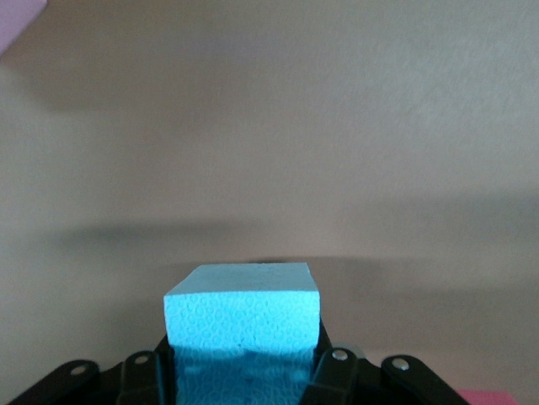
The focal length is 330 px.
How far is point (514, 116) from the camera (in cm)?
19.2
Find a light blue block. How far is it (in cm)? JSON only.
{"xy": [242, 321], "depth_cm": 11.9}
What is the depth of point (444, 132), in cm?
19.8
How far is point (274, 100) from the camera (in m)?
0.208
